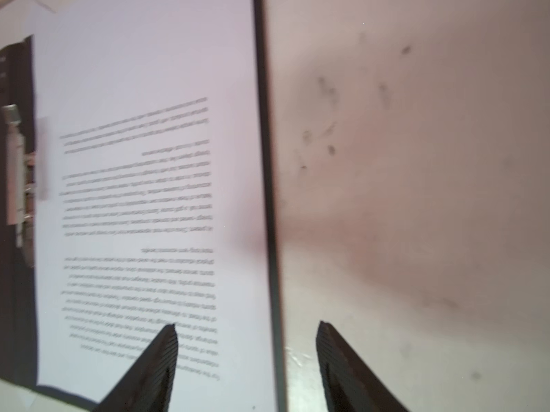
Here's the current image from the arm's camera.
So which is further, point (28, 355) or point (508, 14)? point (28, 355)
is point (325, 95) more distant from the lens than point (136, 269) no
From the camera's point of view, is point (348, 126) more than 170 mm away? no
So how far away from us is point (60, 242) in this picture? No need to be exact. 175 mm
How far does the camera sit from point (93, 214)? No need to be exact. 166 mm
